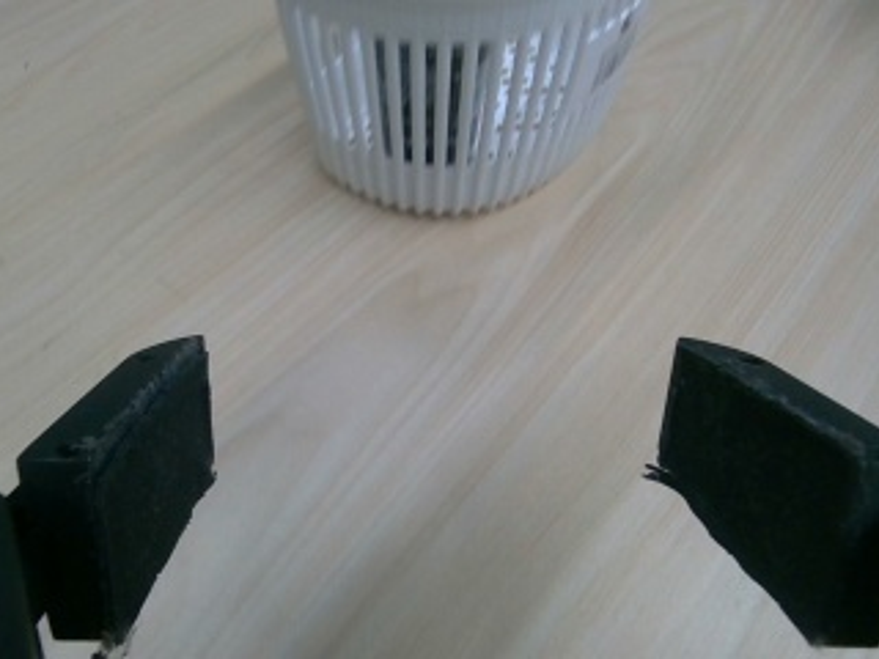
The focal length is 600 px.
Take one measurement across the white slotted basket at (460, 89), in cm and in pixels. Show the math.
Physical size ~ 11.8 cm
Edges: (309, 107), (608, 107)
Apparent size = 608 - 309 = 299 px
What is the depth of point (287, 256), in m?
0.24
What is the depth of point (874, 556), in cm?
6.6
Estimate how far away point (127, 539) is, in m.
0.07
